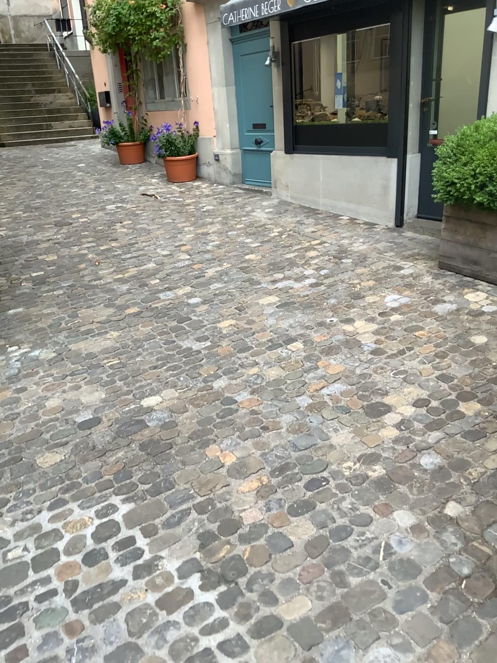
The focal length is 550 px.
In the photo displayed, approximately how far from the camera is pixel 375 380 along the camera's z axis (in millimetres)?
2906

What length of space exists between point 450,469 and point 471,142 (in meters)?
2.51

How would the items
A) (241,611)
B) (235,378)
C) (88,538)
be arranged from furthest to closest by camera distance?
1. (235,378)
2. (88,538)
3. (241,611)

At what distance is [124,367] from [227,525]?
1.39 metres

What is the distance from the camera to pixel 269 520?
2.05 meters

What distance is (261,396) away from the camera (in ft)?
9.32

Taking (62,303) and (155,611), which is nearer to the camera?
(155,611)

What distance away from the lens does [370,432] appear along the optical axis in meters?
2.50

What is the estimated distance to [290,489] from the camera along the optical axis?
86.6 inches

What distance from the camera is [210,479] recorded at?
2.28 meters

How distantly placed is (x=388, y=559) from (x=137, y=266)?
350cm

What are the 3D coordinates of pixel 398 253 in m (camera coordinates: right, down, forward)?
(1.31, -0.61, 4.75)

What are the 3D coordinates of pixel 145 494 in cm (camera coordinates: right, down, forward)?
(-41, 69, 221)

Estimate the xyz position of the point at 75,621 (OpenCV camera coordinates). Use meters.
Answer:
(-0.53, 0.92, 1.70)

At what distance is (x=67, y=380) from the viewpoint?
3.08 metres

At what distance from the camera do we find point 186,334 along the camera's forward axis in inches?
139

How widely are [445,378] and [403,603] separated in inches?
56.0

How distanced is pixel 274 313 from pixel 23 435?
1.79 meters

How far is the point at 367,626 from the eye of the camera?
5.39 feet

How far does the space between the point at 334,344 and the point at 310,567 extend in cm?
164

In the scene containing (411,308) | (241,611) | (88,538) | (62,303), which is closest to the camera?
(241,611)

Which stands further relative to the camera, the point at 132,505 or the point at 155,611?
the point at 132,505

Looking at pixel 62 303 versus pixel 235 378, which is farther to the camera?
pixel 62 303
